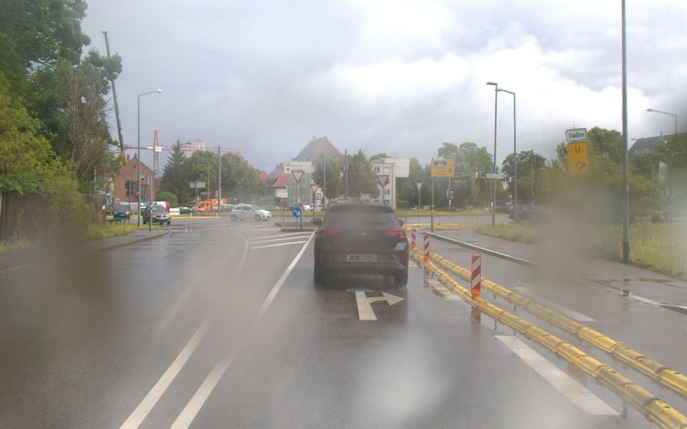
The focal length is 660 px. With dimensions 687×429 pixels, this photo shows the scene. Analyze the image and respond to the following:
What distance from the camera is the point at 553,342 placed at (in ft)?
23.5

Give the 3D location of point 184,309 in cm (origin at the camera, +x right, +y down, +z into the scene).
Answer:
(-234, 133, 970)

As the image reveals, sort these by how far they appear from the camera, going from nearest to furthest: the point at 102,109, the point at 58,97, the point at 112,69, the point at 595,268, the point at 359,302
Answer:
the point at 359,302 → the point at 595,268 → the point at 58,97 → the point at 102,109 → the point at 112,69

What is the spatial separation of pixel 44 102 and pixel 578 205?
30.5 m

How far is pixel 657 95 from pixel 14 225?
20470 mm

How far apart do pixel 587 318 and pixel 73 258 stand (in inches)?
625

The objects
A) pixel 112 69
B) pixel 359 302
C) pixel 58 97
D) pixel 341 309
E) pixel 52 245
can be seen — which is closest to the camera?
pixel 341 309

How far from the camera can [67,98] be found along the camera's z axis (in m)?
33.5

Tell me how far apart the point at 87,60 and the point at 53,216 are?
54.7 ft

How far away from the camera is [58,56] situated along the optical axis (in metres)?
39.4

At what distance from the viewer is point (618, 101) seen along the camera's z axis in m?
18.0

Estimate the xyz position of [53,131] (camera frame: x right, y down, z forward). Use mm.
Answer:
(-14321, -3921, 32562)

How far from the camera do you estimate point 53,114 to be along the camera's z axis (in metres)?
32.3

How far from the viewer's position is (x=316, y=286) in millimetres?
11629

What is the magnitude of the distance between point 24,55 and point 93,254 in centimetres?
1634

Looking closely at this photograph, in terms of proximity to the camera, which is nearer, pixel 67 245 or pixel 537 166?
pixel 537 166

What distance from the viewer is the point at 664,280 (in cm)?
1532

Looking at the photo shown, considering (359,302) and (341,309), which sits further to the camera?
(359,302)

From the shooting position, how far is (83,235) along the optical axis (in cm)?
2610

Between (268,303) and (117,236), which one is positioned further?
(117,236)

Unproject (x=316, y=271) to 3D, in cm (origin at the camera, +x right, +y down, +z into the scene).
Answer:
(-48, 95, 1161)

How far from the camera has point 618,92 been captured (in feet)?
59.1

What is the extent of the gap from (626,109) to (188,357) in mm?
13838
